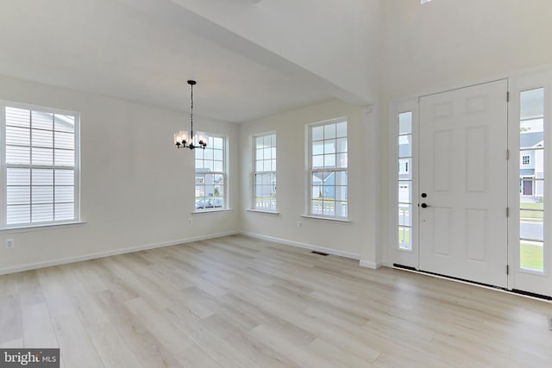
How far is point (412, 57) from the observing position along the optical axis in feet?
11.8

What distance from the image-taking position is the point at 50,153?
13.6ft

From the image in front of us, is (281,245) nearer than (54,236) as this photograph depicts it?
No

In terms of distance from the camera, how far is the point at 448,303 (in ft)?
8.83

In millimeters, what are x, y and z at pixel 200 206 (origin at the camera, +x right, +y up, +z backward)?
(-1731, -514, -5922)

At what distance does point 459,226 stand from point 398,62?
241 cm

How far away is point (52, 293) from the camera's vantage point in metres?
2.99

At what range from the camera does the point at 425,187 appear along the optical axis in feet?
11.6

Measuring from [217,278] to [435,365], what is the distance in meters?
2.51

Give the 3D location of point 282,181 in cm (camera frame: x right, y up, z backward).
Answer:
(14, 6, -553)

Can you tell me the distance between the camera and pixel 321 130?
16.4 ft

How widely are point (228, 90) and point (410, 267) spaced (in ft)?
12.7

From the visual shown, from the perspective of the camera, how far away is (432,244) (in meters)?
3.49

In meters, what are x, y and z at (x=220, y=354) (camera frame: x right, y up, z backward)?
(-0.41, -1.27, -1.92)

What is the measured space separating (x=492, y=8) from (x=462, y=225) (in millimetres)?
2568

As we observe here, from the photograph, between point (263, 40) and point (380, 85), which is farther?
point (380, 85)

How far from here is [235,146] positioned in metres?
6.51

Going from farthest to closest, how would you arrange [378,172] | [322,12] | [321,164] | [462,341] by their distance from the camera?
[321,164] → [378,172] → [322,12] → [462,341]

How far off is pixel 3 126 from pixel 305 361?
5.05 metres

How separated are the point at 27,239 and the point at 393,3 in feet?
21.0

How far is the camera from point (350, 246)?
14.4 feet

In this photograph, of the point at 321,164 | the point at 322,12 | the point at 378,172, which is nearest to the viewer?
the point at 322,12

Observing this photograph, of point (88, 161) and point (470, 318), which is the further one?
point (88, 161)
